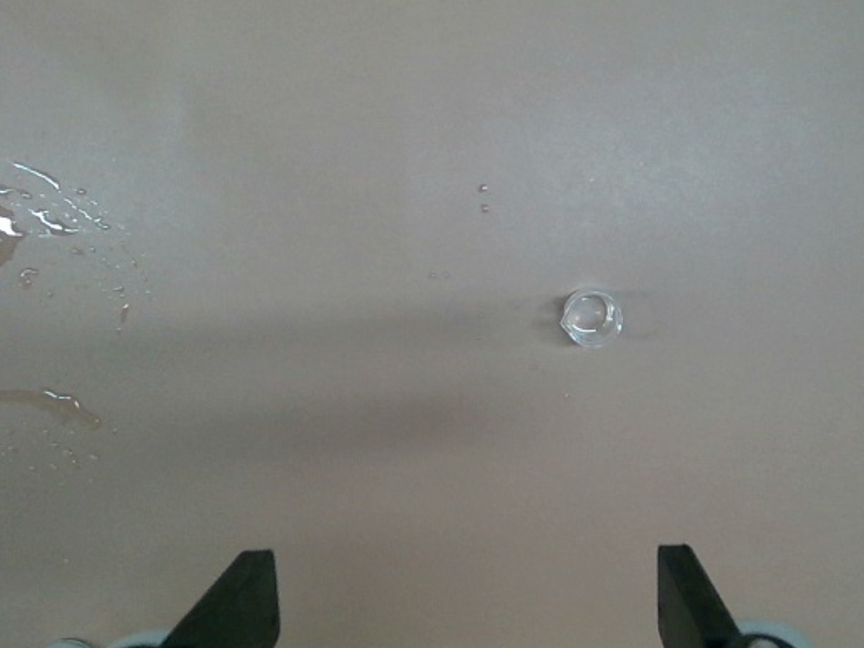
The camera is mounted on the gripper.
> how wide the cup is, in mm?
approx. 58 mm
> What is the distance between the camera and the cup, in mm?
approx. 627 mm
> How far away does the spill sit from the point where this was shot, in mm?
approx. 623 mm
